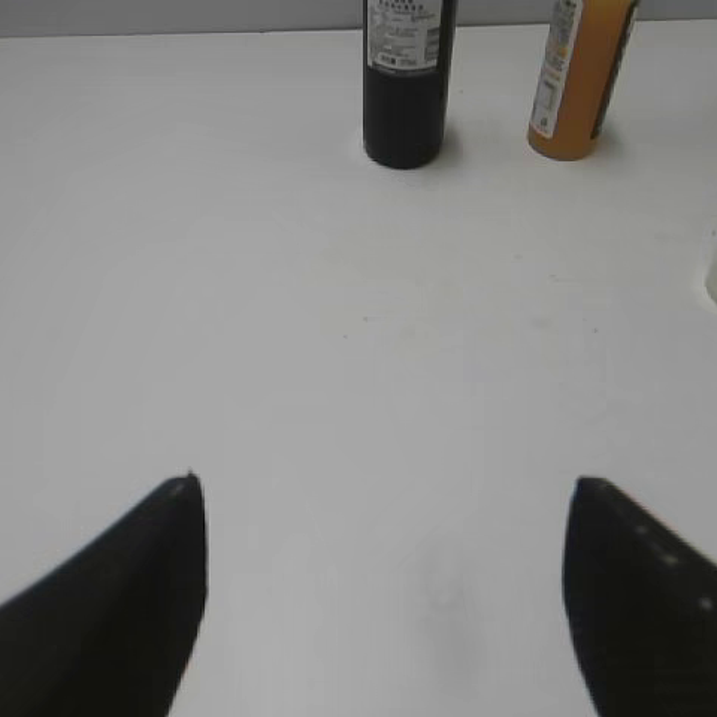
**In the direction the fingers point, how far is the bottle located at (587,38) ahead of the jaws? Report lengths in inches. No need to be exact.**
16 inches or so.

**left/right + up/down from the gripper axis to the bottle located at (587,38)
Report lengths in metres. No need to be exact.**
Go 0.13 metres right and 0.09 metres up.

